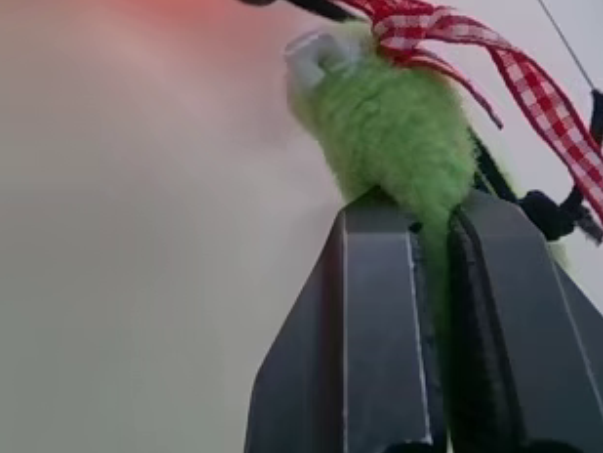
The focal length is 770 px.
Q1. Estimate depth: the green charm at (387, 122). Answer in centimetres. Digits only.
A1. 9.6

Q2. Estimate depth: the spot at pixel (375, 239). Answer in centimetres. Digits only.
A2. 7.9

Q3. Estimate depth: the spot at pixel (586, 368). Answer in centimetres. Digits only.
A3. 6.5

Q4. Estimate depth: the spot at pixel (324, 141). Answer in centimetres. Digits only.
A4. 10.3

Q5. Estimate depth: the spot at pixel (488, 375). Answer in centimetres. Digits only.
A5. 6.5

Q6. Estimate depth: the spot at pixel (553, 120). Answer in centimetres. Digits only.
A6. 10.8

